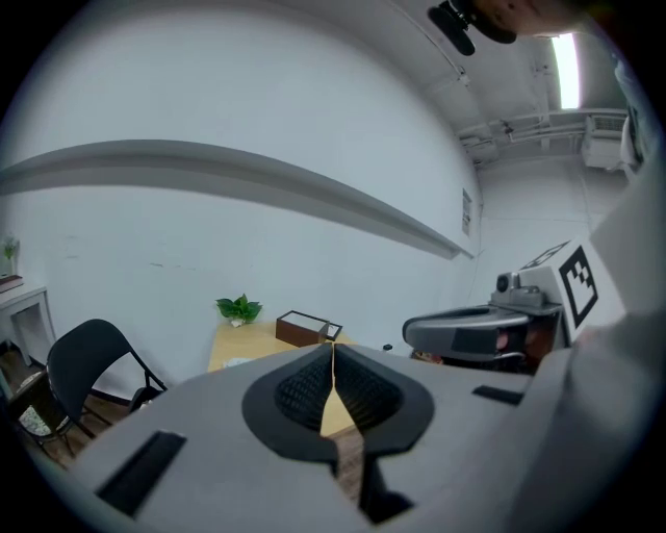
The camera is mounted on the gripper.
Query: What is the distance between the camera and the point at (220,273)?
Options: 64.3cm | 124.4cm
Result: 64.3cm
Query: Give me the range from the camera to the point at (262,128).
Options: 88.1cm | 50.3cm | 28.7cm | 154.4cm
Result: 50.3cm
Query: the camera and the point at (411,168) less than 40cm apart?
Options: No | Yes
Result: No
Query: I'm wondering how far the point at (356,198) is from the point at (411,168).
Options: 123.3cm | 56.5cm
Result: 56.5cm
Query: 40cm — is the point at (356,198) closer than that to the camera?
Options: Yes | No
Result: No
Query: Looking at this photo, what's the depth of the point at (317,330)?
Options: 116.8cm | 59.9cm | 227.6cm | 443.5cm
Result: 59.9cm
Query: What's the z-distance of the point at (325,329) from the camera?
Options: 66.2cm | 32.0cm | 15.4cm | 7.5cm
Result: 66.2cm
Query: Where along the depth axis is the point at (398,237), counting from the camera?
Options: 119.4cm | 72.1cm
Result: 119.4cm
